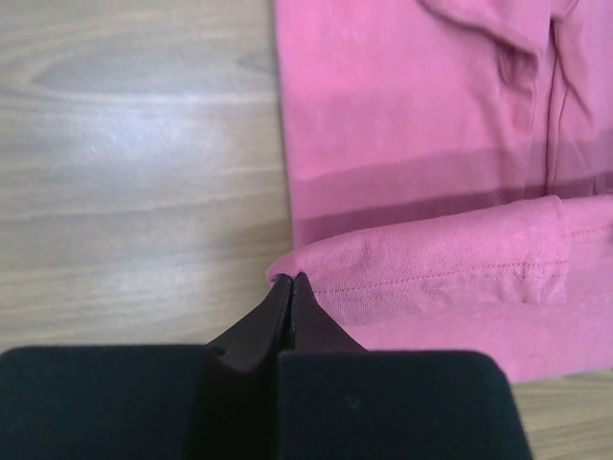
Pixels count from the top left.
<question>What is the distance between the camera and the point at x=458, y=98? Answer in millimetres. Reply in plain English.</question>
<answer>The distance between the lens and the point at x=458, y=98 is 195mm.</answer>
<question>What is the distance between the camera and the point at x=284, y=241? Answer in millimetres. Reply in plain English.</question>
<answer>The distance between the lens and the point at x=284, y=241 is 209mm.</answer>
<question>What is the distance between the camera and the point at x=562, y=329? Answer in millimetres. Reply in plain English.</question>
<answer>The distance between the lens and the point at x=562, y=329 is 230mm.</answer>
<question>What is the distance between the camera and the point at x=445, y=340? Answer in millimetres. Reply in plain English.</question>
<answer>The distance between the lens and the point at x=445, y=340 is 220mm.</answer>
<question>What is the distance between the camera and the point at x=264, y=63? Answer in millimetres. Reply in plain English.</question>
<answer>The distance between the lens and the point at x=264, y=63 is 184mm.</answer>
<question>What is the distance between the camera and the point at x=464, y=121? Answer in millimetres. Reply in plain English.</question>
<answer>The distance between the lens and the point at x=464, y=121 is 199mm.</answer>
